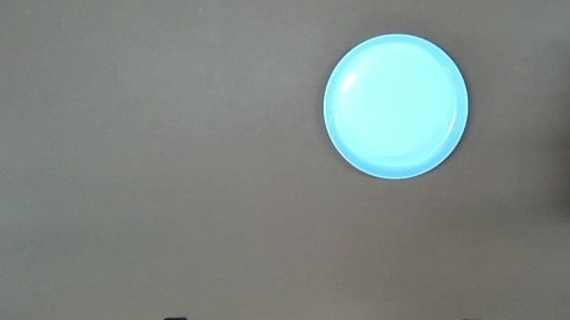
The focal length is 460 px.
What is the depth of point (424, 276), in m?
0.646
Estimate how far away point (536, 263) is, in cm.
62.9
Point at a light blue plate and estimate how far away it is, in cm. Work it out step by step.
Position in the image: (395, 101)
Edges: (395, 35), (395, 179)
Size in the image = 179 - 35 = 144 px
Real size ~ 18.6 cm
Depth = focal length * real size / size in the image = 460 * 18.6 / 144 = 59.4 cm
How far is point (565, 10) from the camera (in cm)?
57.6
